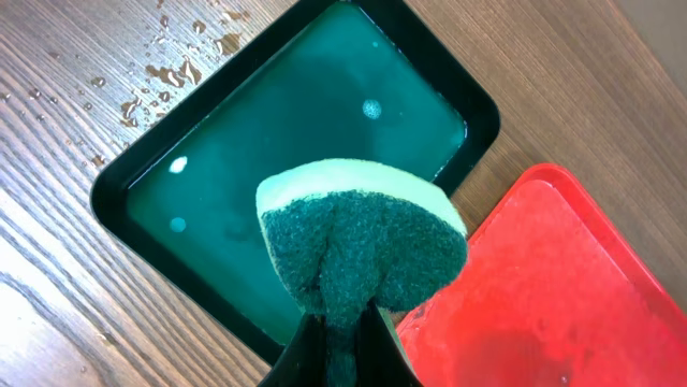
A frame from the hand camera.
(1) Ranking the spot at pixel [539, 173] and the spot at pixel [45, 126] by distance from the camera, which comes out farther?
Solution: the spot at pixel [539, 173]
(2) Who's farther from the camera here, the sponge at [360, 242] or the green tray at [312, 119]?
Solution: the green tray
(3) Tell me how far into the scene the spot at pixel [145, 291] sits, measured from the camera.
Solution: 24.6 cm
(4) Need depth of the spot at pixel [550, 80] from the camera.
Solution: 36.9 cm
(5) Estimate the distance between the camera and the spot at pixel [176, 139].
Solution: 25.4 cm
